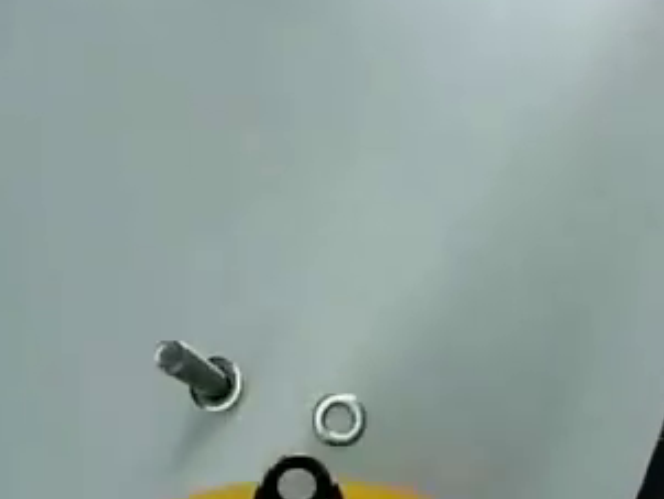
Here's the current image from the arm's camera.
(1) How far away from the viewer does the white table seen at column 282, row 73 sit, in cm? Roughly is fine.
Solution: Roughly 24cm
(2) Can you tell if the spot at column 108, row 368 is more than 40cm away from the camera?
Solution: No
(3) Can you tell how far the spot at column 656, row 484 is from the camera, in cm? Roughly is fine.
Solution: Roughly 15cm
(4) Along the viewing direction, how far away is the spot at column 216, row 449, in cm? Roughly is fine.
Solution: Roughly 16cm
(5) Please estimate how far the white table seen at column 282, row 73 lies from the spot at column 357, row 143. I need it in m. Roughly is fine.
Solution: Roughly 0.06m
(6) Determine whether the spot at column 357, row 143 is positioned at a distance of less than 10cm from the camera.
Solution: No
